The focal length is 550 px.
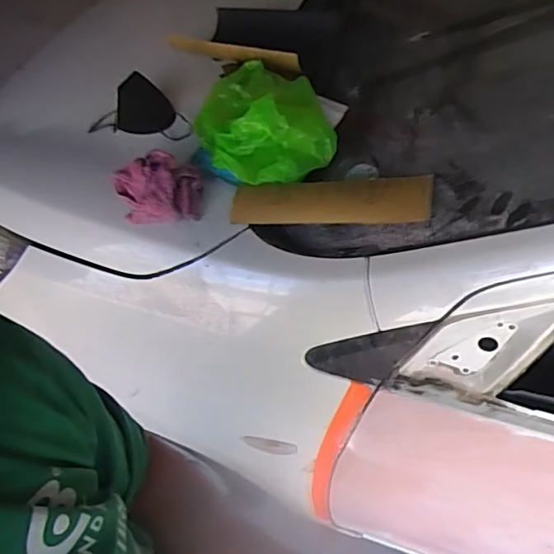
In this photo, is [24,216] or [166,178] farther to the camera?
[24,216]

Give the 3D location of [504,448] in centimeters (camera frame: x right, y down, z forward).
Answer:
(30.9, 23.3, 73.8)

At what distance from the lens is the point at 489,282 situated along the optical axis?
0.629 meters

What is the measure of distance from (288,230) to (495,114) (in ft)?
1.064

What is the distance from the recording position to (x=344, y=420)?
2.674 ft

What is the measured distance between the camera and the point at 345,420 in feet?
2.677

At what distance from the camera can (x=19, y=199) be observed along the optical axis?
0.934m

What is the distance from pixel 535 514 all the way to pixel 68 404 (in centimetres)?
75.8

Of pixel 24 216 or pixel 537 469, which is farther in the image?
pixel 24 216

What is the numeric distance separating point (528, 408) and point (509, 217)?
265 millimetres

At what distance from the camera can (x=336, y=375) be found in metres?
0.771

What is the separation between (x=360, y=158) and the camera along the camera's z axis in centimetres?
82.7

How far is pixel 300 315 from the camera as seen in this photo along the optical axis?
75.7 centimetres

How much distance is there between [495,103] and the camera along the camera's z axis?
2.491ft

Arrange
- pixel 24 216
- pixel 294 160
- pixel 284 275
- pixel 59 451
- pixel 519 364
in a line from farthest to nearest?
pixel 24 216
pixel 294 160
pixel 284 275
pixel 519 364
pixel 59 451

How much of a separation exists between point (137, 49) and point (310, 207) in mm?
1037

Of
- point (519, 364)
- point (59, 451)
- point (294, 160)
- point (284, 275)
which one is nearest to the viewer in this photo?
point (59, 451)

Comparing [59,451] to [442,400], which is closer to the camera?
[59,451]

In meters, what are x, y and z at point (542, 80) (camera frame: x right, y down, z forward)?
(0.366, -0.270, 0.750)

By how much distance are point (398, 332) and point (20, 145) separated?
2.843 feet

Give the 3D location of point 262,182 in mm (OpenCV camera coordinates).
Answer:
(-22, -142, 822)

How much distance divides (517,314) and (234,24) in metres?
0.895

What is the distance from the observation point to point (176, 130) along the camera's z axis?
3.222 ft
